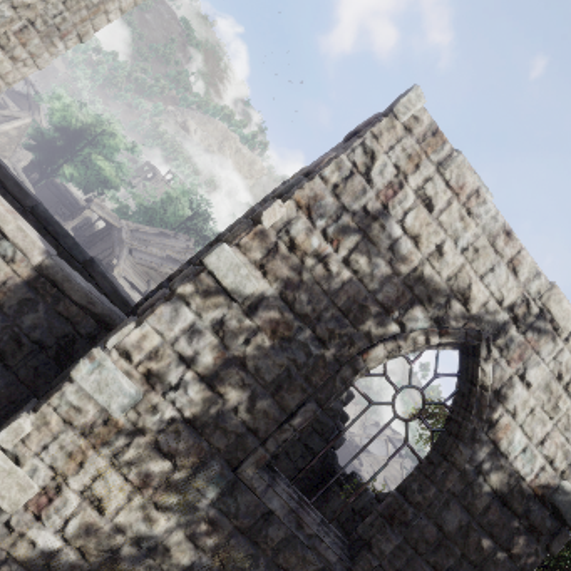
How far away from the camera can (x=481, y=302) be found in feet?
21.8

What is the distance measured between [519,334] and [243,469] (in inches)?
153

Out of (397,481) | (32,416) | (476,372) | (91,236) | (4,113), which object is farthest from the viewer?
(397,481)

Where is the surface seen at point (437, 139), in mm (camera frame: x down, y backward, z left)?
(-1812, -6444, -1916)

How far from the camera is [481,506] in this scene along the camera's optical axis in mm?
6772

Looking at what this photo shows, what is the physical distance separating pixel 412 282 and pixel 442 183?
4.25 ft

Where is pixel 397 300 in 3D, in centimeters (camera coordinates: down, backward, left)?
(18, -643, -140)

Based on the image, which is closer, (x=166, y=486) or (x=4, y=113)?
(x=166, y=486)

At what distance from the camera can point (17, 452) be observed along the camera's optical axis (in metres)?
5.72

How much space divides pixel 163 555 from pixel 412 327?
12.4 ft

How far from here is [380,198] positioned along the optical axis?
6.34m

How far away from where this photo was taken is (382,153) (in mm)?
6313

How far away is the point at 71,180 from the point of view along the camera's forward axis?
50.6 metres

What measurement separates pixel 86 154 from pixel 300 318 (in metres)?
49.2

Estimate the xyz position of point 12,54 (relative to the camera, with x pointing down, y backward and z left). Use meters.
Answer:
(-4.15, -10.19, 4.80)

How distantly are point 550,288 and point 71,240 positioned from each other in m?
7.95

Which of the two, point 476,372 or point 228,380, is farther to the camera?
point 476,372

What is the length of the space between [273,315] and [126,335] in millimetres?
1566

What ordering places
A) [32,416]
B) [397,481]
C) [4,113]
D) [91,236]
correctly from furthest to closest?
[397,481] > [91,236] > [4,113] > [32,416]

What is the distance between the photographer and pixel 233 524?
6.16 m

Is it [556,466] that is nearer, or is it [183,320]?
[183,320]

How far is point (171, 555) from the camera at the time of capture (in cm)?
605

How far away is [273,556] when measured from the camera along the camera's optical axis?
627 cm
